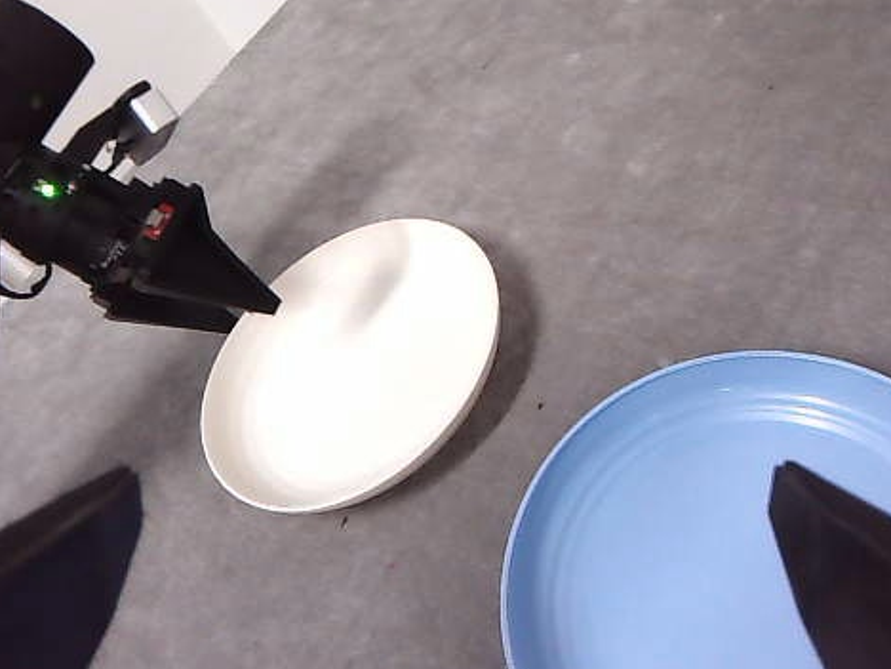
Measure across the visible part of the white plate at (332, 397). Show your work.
Real size ≈ 19.3 cm
Opposite edges: (229, 491), (476, 244)
Size in the image = √((476 - 229)² + (491 - 244)²) = 349 px
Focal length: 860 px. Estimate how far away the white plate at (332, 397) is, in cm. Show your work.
Depth = focal length · real size / size in the image = 860 · 19.3 / 349 = 47.6 cm
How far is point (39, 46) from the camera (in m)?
0.41
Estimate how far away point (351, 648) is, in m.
0.41
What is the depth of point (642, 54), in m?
0.58
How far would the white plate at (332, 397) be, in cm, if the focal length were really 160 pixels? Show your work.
Depth = focal length · real size / size in the image = 160 · 19.3 / 349 = 8.8 cm
